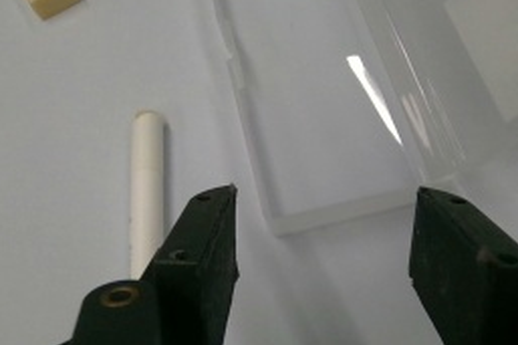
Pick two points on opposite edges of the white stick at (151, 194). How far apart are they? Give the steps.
True size ≈ 1.2 cm
Opposite edges: (132, 194), (164, 194)
Apparent size = 164 - 132 = 32 px
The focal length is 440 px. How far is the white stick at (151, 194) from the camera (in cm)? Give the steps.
Distance = focal length × true size / apparent size = 440 × 1.2 / 32 = 16.5 cm
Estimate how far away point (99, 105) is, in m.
0.200
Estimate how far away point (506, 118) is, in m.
0.144
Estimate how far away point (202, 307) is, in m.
0.072
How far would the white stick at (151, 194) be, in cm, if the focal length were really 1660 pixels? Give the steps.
Distance = focal length × true size / apparent size = 1660 × 1.2 / 32 = 62.2 cm
